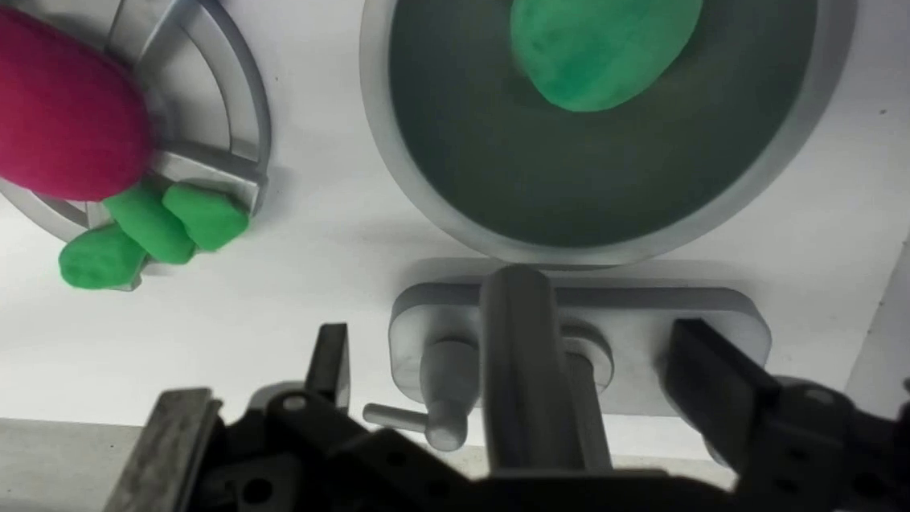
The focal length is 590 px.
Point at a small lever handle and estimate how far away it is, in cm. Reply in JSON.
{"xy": [445, 394], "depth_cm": 23.1}
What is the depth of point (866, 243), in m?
0.22
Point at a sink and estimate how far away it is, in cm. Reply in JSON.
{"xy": [615, 193], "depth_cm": 22.3}
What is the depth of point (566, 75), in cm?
19.6
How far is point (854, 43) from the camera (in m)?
0.19
